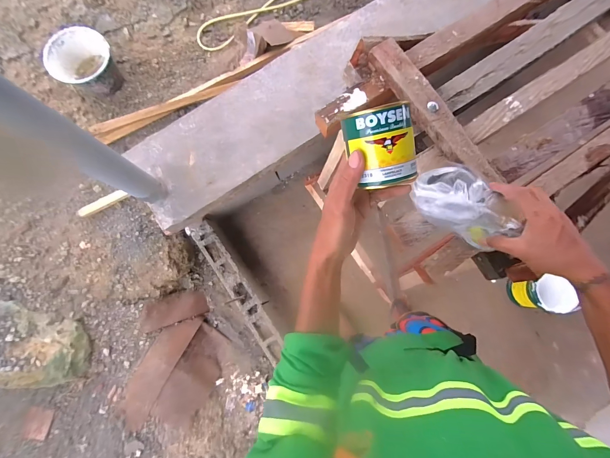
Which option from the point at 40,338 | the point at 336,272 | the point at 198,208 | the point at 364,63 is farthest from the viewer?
the point at 40,338

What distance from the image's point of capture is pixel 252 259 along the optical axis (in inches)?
57.42

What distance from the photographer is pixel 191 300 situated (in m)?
1.449

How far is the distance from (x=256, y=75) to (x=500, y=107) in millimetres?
863

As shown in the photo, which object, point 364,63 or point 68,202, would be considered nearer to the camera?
point 364,63

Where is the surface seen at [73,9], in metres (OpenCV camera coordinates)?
(-1.133, -1.077, 1.382)

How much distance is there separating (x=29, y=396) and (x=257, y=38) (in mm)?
1878

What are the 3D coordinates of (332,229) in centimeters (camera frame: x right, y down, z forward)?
(3.0, 0.1, 30.6)

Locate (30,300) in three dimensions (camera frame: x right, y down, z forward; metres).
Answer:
(-1.231, 0.322, 1.265)

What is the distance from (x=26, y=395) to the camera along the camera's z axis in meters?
1.221

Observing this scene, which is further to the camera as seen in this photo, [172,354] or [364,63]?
[172,354]

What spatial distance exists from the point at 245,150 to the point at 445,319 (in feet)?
4.202

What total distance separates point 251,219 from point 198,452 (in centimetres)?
106.9

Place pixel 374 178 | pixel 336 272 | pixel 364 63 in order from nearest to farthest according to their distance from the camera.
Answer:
1. pixel 374 178
2. pixel 336 272
3. pixel 364 63

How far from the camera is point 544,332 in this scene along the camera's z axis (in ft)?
4.267

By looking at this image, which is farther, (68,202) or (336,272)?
(68,202)

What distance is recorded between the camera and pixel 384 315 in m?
1.303

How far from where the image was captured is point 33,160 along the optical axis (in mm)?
1155

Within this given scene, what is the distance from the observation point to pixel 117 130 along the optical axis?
4.115 ft

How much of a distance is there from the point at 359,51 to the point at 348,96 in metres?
0.096

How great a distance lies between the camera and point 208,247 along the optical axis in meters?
1.285

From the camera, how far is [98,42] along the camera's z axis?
1.249 meters

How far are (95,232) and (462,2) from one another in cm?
185.7
